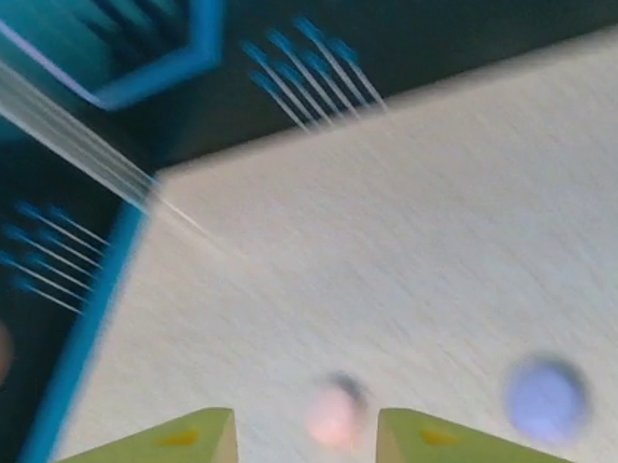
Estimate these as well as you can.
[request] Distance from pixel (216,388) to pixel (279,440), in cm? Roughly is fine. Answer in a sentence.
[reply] distance from pixel (279,440) to pixel (216,388) is roughly 10 centimetres
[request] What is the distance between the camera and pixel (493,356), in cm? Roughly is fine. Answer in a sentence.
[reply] Seen from the camera, pixel (493,356) lies at a depth of 43 centimetres.
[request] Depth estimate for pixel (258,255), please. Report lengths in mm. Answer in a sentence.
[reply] In this image, the depth of pixel (258,255) is roughly 643 millimetres.
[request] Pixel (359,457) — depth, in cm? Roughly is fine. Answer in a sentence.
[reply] The depth of pixel (359,457) is 45 centimetres.
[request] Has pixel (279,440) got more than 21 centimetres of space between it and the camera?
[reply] Yes.
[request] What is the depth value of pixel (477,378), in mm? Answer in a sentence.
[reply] The distance from the camera to pixel (477,378) is 428 millimetres.
